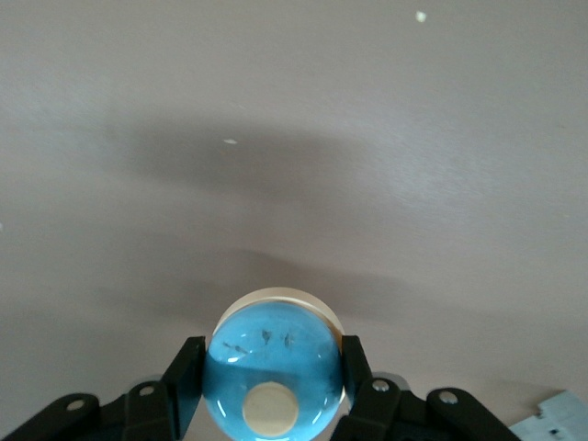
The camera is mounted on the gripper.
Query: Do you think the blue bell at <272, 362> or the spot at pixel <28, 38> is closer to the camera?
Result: The blue bell at <272, 362>
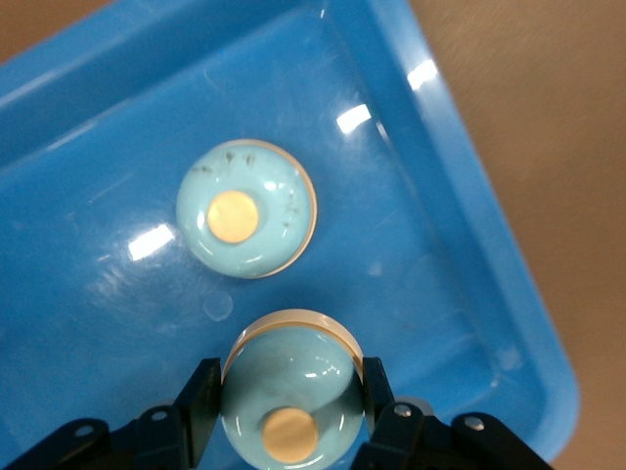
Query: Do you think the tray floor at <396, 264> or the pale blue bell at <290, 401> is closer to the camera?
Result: The pale blue bell
